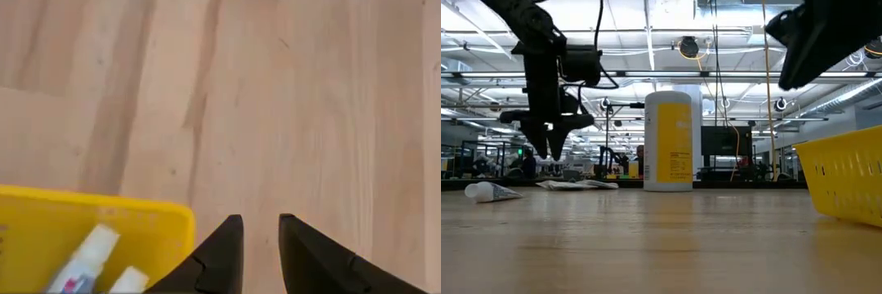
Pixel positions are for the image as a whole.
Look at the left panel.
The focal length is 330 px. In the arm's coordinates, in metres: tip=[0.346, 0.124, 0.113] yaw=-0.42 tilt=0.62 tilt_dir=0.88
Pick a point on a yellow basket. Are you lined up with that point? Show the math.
Yellow basket: at (35, 215)
Spot straight below the gripper: (212, 238)
Error right in the image ≈ -0.101 m
Error up in the image ≈ 0.011 m
Image right, in the arm's axes = (cos(yaw), sin(yaw)) = (cos(-0.42), sin(-0.42)) = (0.913, -0.408)
Image up, in the arm's axes = (-sin(yaw), cos(yaw)) = (0.408, 0.913)
Move = error right × image right + error up × image up = -0.101 × (0.913, -0.408) + 0.011 × (0.408, 0.913) = (-0.088, 0.051) m
Target = tip + move = (0.346, 0.124) + (-0.088, 0.051) = (0.258, 0.175) m
Distance to move = √((-0.088)² + 0.051²) = 0.102 m
Lined up (within 0.02 m)? 0.102 ≥ 0.02, so no
